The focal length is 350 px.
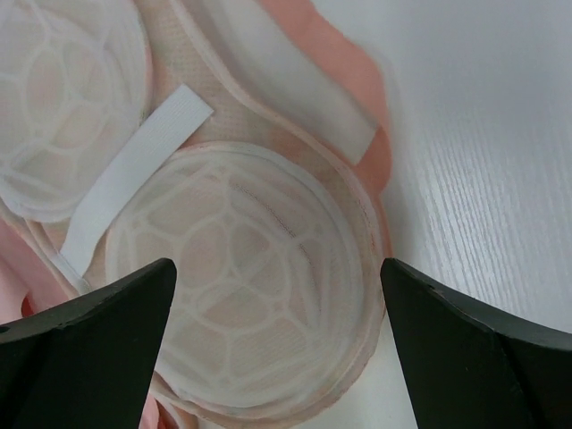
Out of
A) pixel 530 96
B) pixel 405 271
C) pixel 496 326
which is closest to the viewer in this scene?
pixel 496 326

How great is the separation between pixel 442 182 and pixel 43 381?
181 millimetres

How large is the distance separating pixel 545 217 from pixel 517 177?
2.4 cm

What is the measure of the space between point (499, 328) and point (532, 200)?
5.04 inches

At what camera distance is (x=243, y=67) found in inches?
7.34

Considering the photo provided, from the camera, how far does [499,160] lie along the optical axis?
178 millimetres

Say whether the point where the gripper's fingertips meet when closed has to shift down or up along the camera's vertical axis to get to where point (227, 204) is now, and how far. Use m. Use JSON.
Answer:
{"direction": "up", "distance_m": 0.026}

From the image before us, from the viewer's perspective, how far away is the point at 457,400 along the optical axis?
3.44 inches

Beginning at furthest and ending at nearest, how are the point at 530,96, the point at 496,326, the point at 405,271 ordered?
the point at 530,96 > the point at 405,271 > the point at 496,326

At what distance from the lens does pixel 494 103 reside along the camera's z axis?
175 millimetres

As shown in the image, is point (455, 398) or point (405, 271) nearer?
point (455, 398)

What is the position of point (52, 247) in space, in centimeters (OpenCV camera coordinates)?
(-14.4, 1.9, 21.4)

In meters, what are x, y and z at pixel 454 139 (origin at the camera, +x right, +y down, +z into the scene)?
(0.086, -0.039, 0.181)

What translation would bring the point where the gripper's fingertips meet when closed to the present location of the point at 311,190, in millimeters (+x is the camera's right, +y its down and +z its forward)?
(16, -33, 28)

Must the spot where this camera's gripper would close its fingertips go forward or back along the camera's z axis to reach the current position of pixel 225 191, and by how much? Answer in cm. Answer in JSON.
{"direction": "forward", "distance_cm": 3.5}

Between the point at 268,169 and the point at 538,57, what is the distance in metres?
0.141

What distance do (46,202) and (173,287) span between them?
12.0 cm

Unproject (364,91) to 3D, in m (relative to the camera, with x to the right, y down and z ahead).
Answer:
(0.040, -0.065, 0.184)

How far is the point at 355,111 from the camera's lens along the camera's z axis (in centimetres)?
18.5

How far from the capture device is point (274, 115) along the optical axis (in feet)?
0.597

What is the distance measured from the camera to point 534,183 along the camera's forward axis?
0.175 meters

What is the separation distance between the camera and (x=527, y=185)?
0.577 ft

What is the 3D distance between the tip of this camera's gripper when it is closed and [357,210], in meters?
0.051

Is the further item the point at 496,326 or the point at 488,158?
the point at 488,158

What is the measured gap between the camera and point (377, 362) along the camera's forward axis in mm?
198

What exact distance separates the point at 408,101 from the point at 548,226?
0.309 ft

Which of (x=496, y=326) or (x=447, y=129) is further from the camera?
(x=447, y=129)
